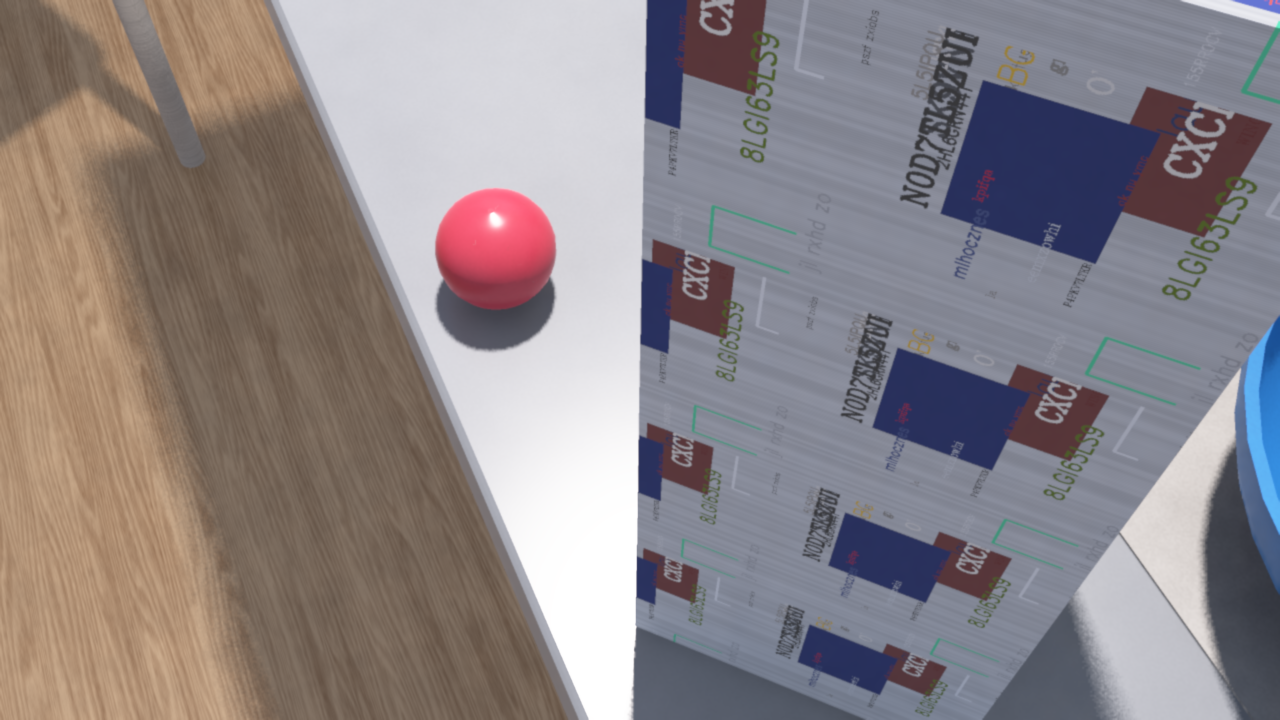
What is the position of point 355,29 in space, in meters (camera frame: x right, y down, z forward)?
(-0.086, -0.100, 0.410)

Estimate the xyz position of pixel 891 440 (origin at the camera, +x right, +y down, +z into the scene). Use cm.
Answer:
(3.7, 1.2, 20.1)

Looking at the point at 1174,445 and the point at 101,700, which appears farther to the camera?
the point at 101,700

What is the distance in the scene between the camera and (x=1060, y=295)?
0.16m

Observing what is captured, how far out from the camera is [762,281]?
0.598ft

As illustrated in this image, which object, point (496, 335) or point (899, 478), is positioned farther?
point (496, 335)

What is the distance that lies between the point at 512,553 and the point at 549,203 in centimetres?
10.5

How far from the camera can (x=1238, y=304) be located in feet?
0.49

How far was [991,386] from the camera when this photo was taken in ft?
0.59

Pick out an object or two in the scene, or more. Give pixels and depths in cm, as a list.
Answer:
- ball [495,248]: 33.2 cm

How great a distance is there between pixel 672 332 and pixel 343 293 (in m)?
1.26

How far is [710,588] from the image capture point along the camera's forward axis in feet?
0.90

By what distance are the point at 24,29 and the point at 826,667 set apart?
5.295 feet

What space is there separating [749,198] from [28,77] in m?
1.62

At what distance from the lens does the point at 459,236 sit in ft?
1.09

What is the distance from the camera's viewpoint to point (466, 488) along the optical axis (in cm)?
130.2

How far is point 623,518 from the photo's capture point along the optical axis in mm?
324

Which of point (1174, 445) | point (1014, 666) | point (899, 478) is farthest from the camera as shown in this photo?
point (1014, 666)
